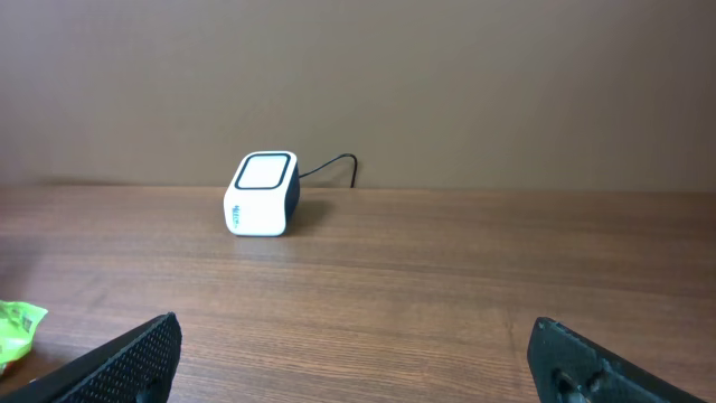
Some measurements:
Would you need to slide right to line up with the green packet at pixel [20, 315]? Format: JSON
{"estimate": false}
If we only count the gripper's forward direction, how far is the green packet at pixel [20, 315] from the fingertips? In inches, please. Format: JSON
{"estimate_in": 6.8}
